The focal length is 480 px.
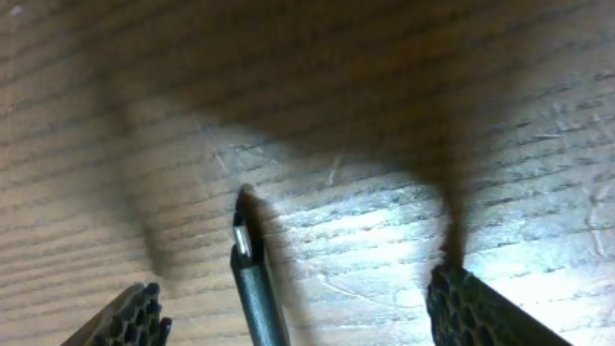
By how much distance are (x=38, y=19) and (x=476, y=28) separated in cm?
6.7

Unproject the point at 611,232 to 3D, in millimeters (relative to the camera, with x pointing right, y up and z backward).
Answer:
(53, -10, -86)

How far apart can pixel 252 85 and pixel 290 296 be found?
0.049m

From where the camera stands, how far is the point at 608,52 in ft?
0.222

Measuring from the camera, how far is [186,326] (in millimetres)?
113

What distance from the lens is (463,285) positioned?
9.2 cm

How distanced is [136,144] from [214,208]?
1.9 cm

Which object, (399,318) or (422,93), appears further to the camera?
(399,318)

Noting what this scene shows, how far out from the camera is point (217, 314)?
109 millimetres

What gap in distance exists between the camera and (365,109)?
7.6 centimetres

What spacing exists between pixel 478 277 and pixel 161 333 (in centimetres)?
7.0

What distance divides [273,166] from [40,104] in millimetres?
43

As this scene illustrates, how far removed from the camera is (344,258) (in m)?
0.095

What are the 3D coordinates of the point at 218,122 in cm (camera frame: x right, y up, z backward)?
(-1.5, 0.9, -8.0)

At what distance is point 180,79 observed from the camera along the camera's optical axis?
2.97 inches

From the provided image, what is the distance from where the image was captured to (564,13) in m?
0.065

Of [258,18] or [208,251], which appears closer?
[258,18]

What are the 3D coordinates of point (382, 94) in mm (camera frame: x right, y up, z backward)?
(12, 12, -74)

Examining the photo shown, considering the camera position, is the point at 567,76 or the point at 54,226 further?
the point at 54,226

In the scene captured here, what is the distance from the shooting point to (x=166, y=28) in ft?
0.232
